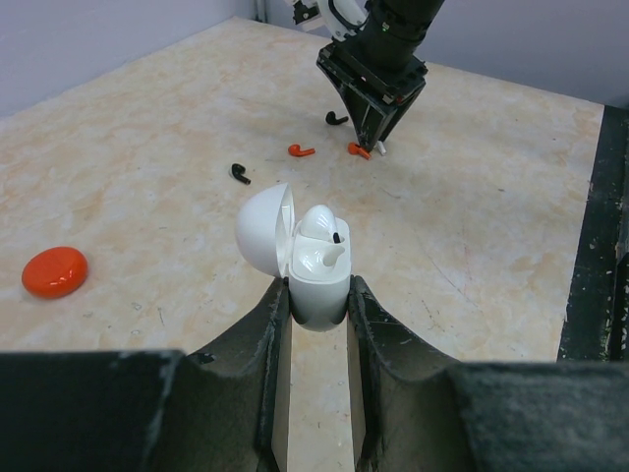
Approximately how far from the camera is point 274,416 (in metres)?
0.091

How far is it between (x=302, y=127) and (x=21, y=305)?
1.178 ft

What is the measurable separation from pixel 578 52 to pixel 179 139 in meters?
0.618

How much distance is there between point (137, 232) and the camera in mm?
376

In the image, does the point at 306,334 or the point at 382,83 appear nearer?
the point at 306,334

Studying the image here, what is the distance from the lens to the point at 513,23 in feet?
2.017

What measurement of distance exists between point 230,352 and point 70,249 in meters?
0.325

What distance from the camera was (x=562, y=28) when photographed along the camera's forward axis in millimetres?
589

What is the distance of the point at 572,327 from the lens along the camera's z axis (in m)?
0.316

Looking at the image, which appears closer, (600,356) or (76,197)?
(600,356)

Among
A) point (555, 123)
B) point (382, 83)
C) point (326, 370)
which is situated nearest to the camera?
point (326, 370)

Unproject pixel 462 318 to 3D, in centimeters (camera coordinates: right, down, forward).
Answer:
(11.8, 6.7, 31.6)

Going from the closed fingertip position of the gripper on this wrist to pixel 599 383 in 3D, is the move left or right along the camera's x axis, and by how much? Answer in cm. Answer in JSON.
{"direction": "right", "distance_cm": 2.4}

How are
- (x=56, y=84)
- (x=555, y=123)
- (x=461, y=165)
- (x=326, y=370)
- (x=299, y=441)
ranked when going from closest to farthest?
(x=299, y=441) → (x=326, y=370) → (x=461, y=165) → (x=555, y=123) → (x=56, y=84)

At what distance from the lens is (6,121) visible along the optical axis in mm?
513

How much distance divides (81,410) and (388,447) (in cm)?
5.3

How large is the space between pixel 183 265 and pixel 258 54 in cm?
47.1

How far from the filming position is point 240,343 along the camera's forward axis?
0.289ft

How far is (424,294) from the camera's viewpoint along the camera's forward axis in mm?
331

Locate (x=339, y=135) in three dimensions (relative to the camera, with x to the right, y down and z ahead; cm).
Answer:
(2.6, -13.1, 49.7)

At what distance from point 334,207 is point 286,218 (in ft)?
0.900

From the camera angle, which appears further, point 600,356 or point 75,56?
point 75,56

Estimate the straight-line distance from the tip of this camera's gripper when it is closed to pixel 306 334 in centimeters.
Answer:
16.5

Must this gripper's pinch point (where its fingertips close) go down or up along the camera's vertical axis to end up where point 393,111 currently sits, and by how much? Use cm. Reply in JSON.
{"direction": "up", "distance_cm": 15.0}

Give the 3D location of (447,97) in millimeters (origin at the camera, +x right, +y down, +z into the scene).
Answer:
(191, -207, 569)

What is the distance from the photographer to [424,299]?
32.8 centimetres

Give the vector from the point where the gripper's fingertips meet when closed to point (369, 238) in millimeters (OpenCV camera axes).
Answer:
(47, -17, 226)
